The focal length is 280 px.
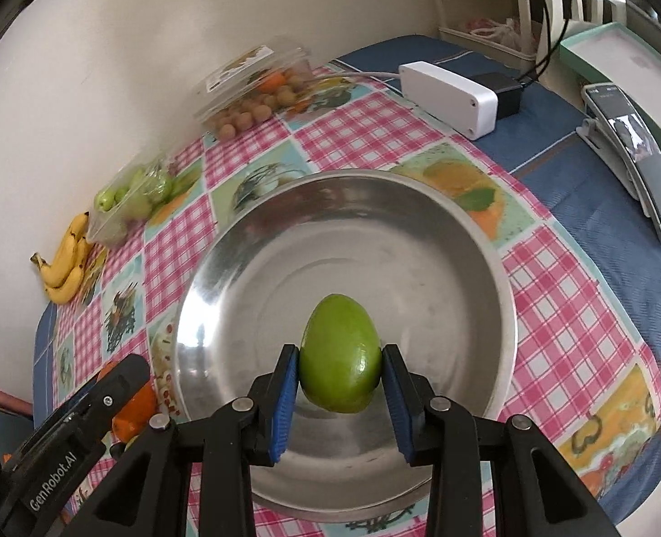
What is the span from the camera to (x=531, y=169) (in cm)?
18.5

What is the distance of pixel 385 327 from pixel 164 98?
1.599ft

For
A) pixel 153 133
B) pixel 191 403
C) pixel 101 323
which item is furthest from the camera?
pixel 153 133

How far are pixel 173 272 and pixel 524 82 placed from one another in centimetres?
45.8

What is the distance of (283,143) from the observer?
30.1 cm

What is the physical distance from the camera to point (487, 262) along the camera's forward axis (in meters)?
0.136

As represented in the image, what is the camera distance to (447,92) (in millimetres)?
207

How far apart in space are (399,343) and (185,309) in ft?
0.540

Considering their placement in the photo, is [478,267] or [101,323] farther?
[101,323]

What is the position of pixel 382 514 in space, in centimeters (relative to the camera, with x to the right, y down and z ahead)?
(2.5, 12.1, 9.6)

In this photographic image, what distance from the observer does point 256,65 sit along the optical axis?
0.284 metres

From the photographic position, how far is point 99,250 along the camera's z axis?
407mm

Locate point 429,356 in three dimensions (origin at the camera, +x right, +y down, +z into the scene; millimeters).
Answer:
(60, 53, 156)

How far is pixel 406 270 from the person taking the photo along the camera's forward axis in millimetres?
185

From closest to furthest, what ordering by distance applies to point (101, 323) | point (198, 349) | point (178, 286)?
point (198, 349) < point (178, 286) < point (101, 323)

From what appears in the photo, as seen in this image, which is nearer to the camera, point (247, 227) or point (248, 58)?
point (247, 227)

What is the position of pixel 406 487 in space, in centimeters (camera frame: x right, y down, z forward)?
(3.7, 10.8, 10.2)

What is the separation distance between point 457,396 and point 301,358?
0.305ft

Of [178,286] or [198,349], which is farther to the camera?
[178,286]

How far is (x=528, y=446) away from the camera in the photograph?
0.162 ft

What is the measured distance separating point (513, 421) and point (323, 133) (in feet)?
1.006

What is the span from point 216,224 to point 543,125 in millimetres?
370

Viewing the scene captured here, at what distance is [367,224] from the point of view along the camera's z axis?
20.8cm
